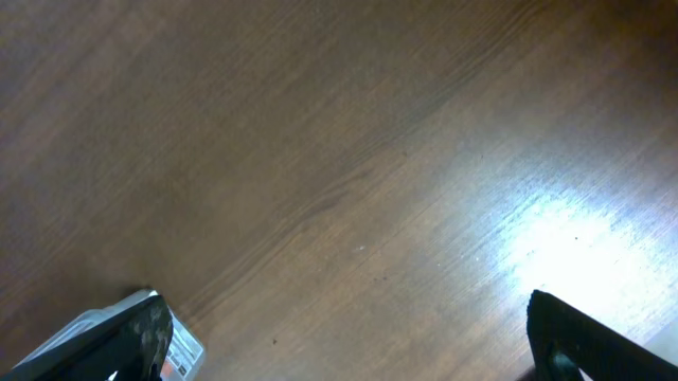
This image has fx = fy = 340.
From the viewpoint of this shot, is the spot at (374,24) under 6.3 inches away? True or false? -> False
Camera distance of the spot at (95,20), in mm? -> About 385 millimeters.
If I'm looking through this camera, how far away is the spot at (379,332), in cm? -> Depth: 40.8 centimeters.
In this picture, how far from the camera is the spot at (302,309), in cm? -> Looks like 40.7 centimeters.
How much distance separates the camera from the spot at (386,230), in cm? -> Roughly 40.0 centimeters.
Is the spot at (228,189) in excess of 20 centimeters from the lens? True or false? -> True
